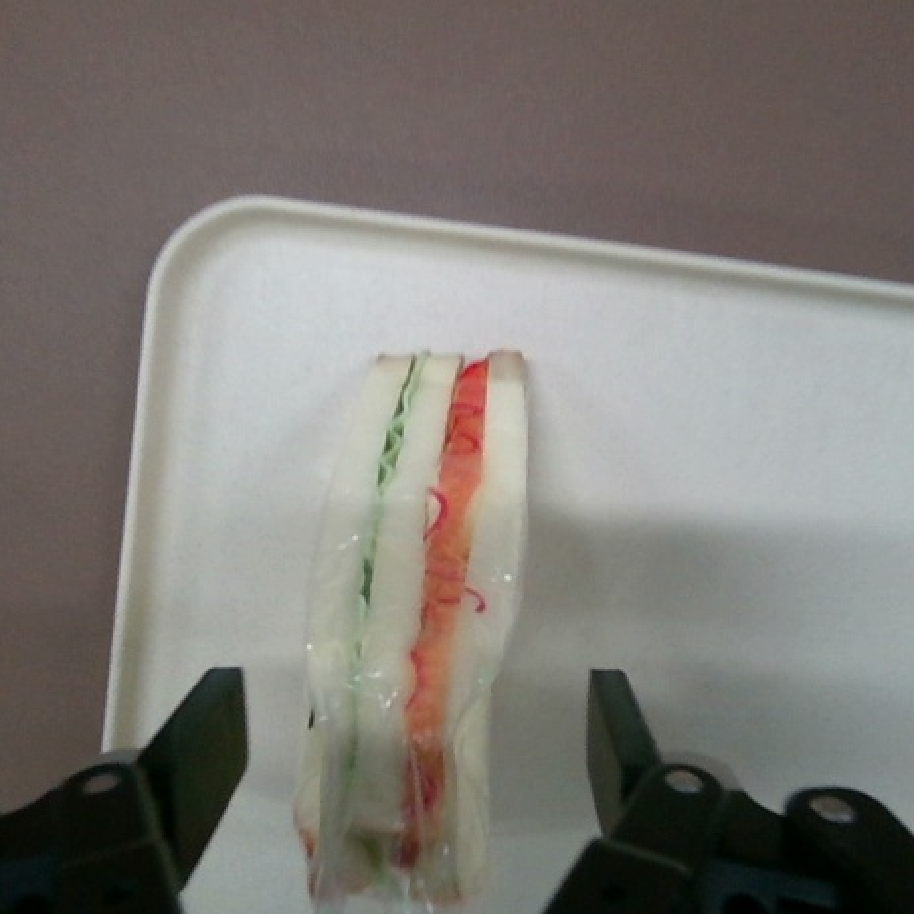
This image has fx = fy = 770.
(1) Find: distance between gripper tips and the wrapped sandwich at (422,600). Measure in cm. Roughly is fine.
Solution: 2
